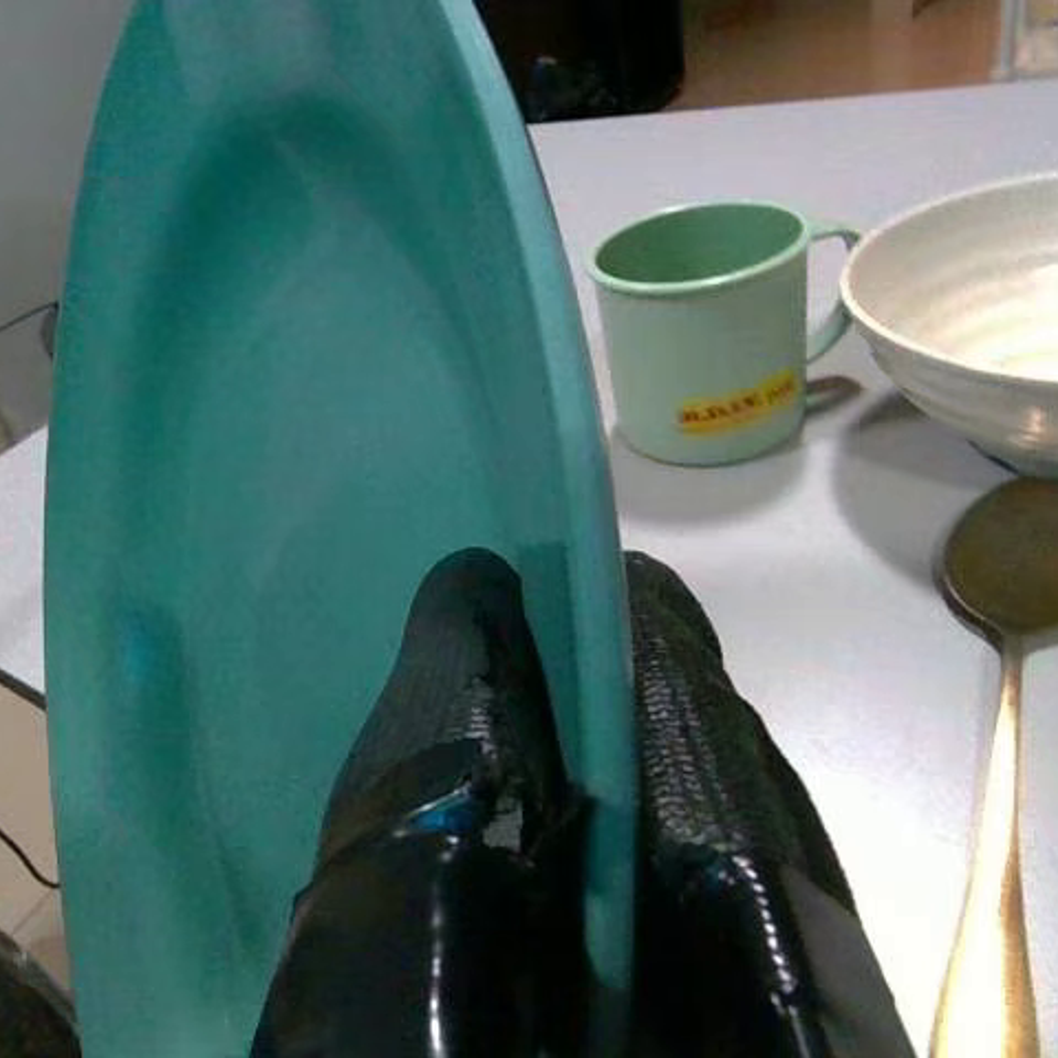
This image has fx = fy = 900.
**Question:** Making a two-panel strip of the pale green mug seen at (715, 325) and the gold-coloured spoon seen at (1010, 638) arranged as they are in the photo, which panel goes on the left, the pale green mug seen at (715, 325) or the gold-coloured spoon seen at (1010, 638)?
Options: the gold-coloured spoon | the pale green mug
**Answer:** the pale green mug

**Question:** Does moving the gold-coloured spoon seen at (1010, 638) leftward, as the camera sees it, eat into the gap between it and the pale green mug seen at (715, 325)?
Options: no | yes
**Answer:** yes

